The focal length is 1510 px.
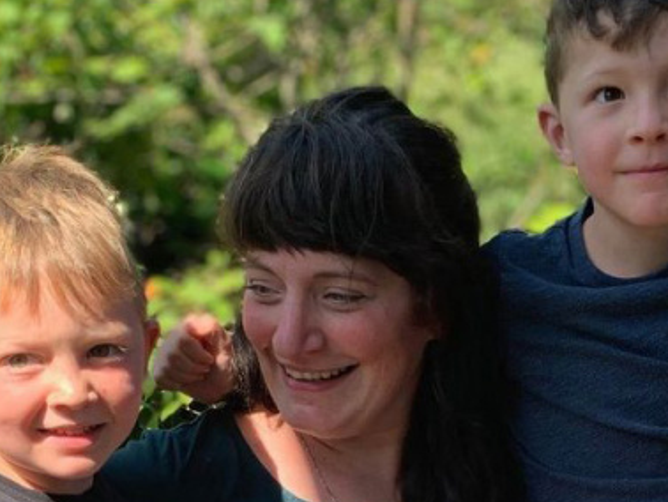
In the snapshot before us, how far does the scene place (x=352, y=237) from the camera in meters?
1.98

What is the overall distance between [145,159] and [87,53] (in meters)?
0.47

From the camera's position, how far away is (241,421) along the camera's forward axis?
85.4 inches

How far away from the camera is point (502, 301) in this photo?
7.13 feet

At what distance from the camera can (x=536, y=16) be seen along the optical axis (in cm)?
708

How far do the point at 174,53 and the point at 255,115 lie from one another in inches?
16.8

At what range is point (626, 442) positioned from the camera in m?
2.05

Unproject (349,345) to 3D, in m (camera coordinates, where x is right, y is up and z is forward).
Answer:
(0.02, -0.13, 2.00)

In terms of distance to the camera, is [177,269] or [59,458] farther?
[177,269]

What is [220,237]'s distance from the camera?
7.06 feet

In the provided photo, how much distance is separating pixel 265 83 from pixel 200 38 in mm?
404

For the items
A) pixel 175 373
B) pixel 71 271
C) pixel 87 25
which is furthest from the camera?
pixel 87 25

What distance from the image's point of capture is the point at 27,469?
193cm

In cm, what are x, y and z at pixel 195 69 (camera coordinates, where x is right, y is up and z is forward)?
(-59, 77, 654)

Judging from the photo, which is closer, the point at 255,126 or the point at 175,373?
the point at 175,373

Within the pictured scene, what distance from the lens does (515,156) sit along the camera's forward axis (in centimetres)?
738

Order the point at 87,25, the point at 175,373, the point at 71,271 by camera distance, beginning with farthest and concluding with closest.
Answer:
the point at 87,25 > the point at 175,373 > the point at 71,271

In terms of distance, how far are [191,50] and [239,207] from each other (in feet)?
14.9

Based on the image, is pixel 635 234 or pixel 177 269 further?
pixel 177 269

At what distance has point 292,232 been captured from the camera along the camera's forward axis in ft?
6.51

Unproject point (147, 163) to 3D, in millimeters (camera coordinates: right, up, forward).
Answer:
(-745, 350, 6142)

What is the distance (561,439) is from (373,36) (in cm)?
500

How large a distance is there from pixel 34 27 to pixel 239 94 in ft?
5.02
